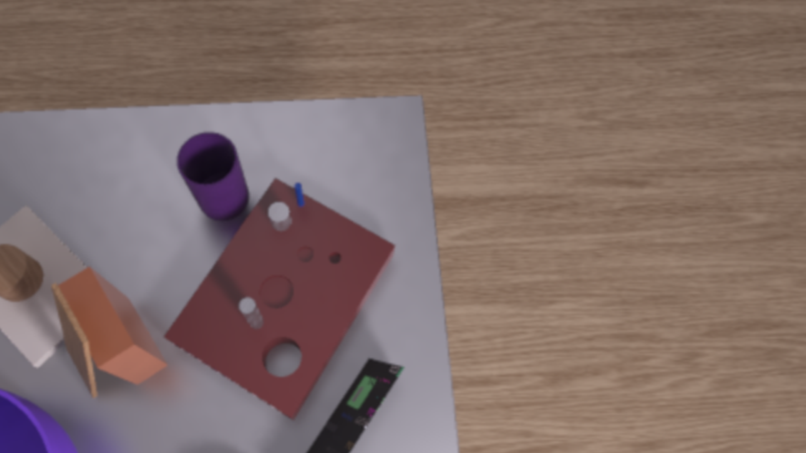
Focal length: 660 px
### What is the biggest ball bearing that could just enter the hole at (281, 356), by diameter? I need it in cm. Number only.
3.9

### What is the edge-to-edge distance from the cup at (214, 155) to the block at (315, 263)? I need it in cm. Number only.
1.9

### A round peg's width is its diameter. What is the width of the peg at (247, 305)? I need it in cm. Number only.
1.4

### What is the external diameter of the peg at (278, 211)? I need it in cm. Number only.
2.1

